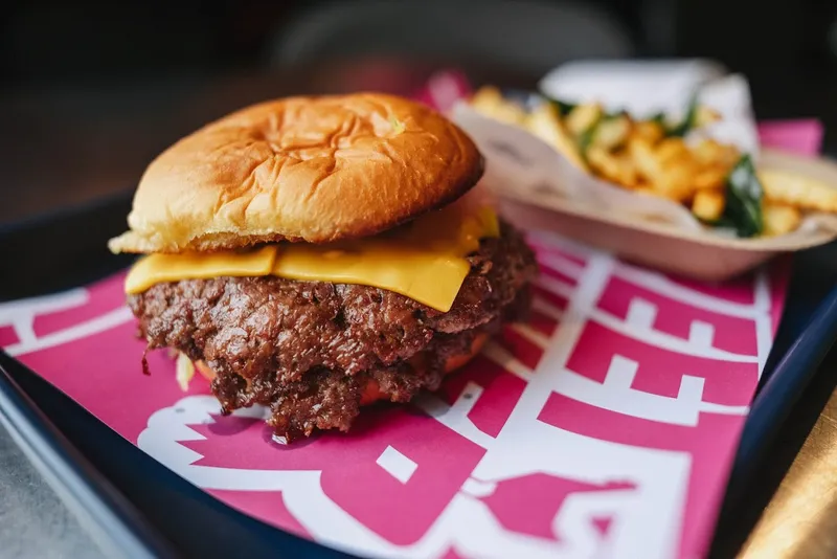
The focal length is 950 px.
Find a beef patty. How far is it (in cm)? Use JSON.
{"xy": [330, 334], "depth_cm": 27.8}
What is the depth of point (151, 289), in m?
0.30
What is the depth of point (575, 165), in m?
0.37
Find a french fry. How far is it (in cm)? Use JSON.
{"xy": [553, 133], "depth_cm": 38.7}
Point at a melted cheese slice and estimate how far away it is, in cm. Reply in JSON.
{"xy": [355, 261], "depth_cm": 28.3}
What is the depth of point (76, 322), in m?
0.35
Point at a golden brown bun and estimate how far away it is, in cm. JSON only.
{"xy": [300, 175], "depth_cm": 27.5}
